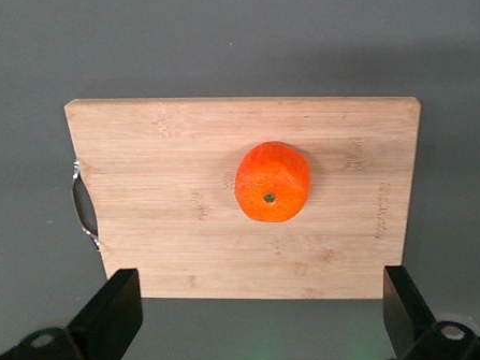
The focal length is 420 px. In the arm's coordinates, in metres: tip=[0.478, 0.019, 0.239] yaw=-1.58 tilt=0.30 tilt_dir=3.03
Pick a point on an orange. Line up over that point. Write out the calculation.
Orange: at (273, 174)
Where the gripper would land: (286, 106)
Error right in the picture: about -0.011 m
Error up in the picture: about -0.044 m
Picture right, in the arm's axes = (cos(yaw), sin(yaw)) = (cos(-1.58), sin(-1.58)) = (-0.009, -1.000)
Picture up, in the arm's axes = (-sin(yaw), cos(yaw)) = (1.000, -0.009)
Move = error right * picture right + error up * picture up = -0.011 * (-0.009, -1.000) + (-0.044) * (1.000, -0.009) = (-0.044, 0.011) m
Goal = tip + move = (0.478, 0.019) + (-0.044, 0.011) = (0.434, 0.030) m
Length of the move = sqrt((-0.044)^2 + 0.011^2) = 0.045 m
Lined up to begin with (within 0.02 m)? 0.045 >= 0.02, so no
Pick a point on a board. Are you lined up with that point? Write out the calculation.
Board: at (159, 159)
Where the gripper would land: (286, 106)
Error right in the picture: about -0.126 m
Error up in the picture: about -0.053 m
Picture right, in the arm's axes = (cos(yaw), sin(yaw)) = (cos(-1.58), sin(-1.58)) = (-0.009, -1.000)
Picture up, in the arm's axes = (-sin(yaw), cos(yaw)) = (1.000, -0.009)
Move = error right * picture right + error up * picture up = -0.126 * (-0.009, -1.000) + (-0.053) * (1.000, -0.009) = (-0.052, 0.126) m
Goal = tip + move = (0.478, 0.019) + (-0.052, 0.126) = (0.426, 0.145) m
Length of the move = sqrt((-0.052)^2 + 0.126^2) = 0.136 m
Lined up (within 0.02 m)? 0.136 >= 0.02, so no
